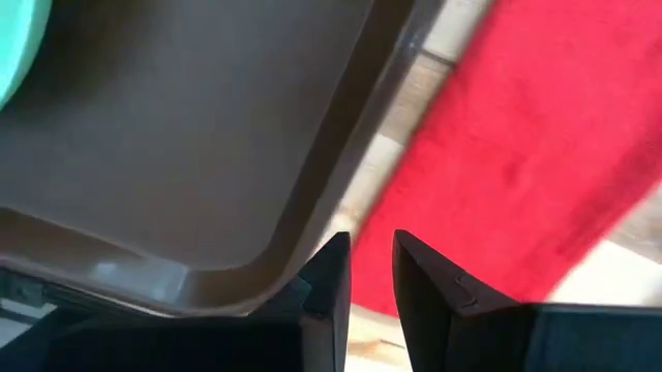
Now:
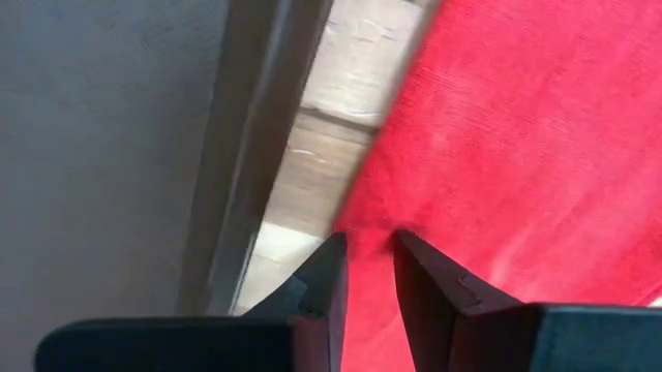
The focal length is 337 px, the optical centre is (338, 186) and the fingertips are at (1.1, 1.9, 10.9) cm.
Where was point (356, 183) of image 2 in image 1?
[437, 102]
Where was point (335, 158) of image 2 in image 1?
[425, 84]
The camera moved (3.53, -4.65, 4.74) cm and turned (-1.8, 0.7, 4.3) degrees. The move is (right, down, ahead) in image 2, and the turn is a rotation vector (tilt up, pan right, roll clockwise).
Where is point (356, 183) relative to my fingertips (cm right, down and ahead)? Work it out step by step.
Match in image 1: (437, 102)
Lens distortion: small
Without the rotation = (437, 102) rotated by (1.8, -0.7, -4.3) degrees = (426, 84)
Disparity in y = 84 - 183 = -99 px
Pixels from centre = 84 - 186 = -102 px
Depth = (focal length * move down - pixels from centre * move ahead) / disparity = (337 * (-4.65) - (-102) * 4.74) / (-99) = (-1567.05 - (-483.48)) / (-99) = -1083.57 / (-99) = 10.9 cm
Right of the camera = (x - centre x) * depth / focal length = (356 - 338) * 10.9 / 337 = 0.6 cm
Down from the camera = (y - centre y) * depth / focal length = (183 - 186) * 10.9 / 337 = -0.1 cm
Offset = (right, down, depth) - fingertips = (0.6, -0.1, 10.9) - (1.1, 1.9, 10.9) = (-0.5, -2.0, 0.0) cm
Between the fingers? maybe
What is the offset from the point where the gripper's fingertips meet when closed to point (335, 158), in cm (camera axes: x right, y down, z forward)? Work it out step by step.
Match in image 1: (425, 84)
Lens distortion: small
Without the rotation = (425, 84) rotated by (1.8, -0.7, -4.3) degrees = (413, 66)
Disparity in y = 66 - 158 = -92 px
Pixels from centre = 66 - 186 = -120 px
Depth = (focal length * move down - pixels from centre * move ahead) / disparity = (337 * (-4.65) - (-120) * 4.74) / (-92) = (-1567.05 - (-568.8)) / (-92) = -998.25 / (-92) = 10.9 cm
Right of the camera = (x - centre x) * depth / focal length = (335 - 338) * 10.9 / 337 = -0.1 cm
Down from the camera = (y - centre y) * depth / focal length = (158 - 186) * 10.9 / 337 = -0.9 cm
Offset = (right, down, depth) - fingertips = (-0.1, -0.9, 10.9) - (1.1, 1.9, 10.9) = (-1.2, -2.8, 0.0) cm
Between the fingers? no
